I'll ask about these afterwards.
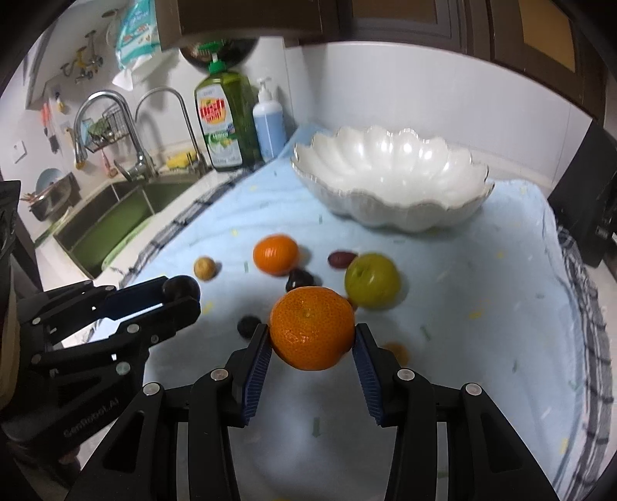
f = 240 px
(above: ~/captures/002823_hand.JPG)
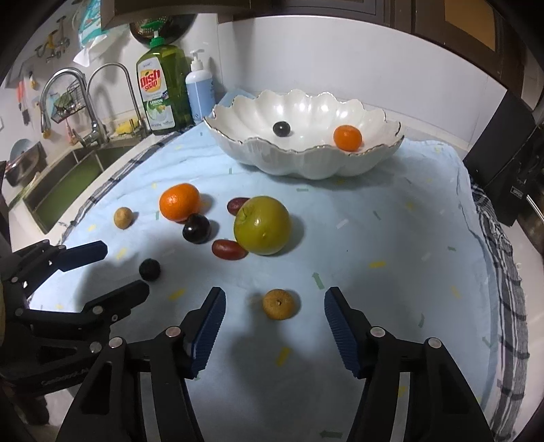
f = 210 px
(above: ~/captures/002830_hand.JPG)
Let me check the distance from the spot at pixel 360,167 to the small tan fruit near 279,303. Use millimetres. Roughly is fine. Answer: 161 millimeters.
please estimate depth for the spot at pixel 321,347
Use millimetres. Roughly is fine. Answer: 126 millimeters.
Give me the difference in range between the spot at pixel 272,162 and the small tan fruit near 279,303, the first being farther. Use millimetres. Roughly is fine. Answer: 67 millimeters.
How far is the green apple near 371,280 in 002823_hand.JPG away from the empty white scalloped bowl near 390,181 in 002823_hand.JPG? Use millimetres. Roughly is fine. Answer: 234 millimeters.
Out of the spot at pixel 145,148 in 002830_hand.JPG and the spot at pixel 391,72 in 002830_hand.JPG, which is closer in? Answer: The spot at pixel 391,72 in 002830_hand.JPG.
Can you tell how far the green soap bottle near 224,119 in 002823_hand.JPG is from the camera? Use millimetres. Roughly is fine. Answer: 372 millimeters.
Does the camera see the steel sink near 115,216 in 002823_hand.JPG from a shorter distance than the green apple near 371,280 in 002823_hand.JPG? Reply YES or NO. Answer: NO.
